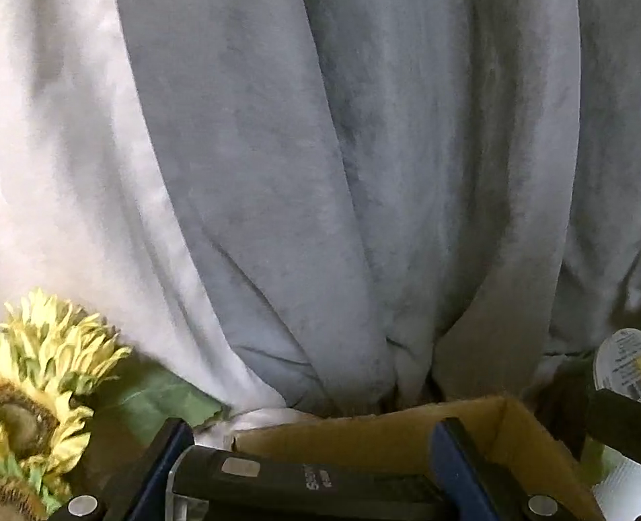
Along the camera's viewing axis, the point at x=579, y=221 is 35.8 centimeters out.
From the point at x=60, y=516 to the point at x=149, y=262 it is 27.0 centimeters.
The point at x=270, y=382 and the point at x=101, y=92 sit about 33.0 centimeters from each other.
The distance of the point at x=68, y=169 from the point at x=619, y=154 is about 44.5 centimeters.
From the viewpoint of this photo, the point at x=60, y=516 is 5.9 centimeters away.
